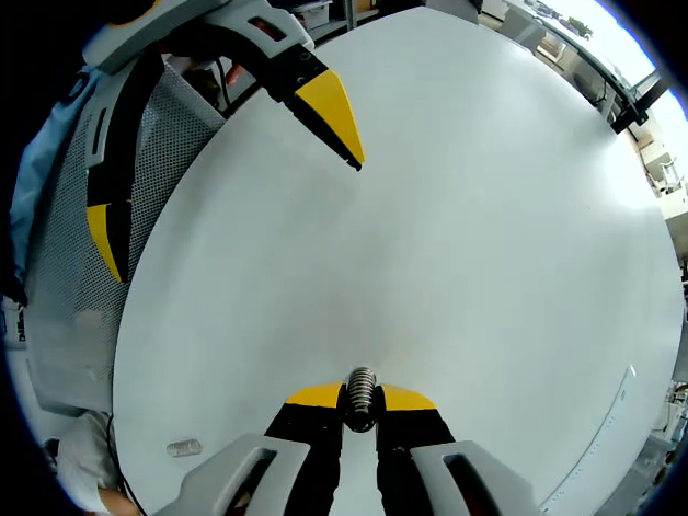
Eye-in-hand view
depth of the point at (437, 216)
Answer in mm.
~149 millimeters.
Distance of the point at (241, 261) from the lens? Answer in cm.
~15.5 centimeters.
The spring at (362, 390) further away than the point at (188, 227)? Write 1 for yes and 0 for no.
0
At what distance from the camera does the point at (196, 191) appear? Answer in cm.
~17.1 centimeters.
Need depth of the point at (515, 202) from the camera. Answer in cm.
~14.6 centimeters.
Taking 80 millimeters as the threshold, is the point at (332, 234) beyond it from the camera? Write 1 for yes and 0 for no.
1
